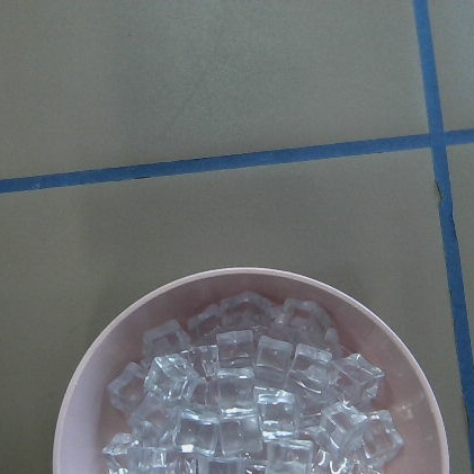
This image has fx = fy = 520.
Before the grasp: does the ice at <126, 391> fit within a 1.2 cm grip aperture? no
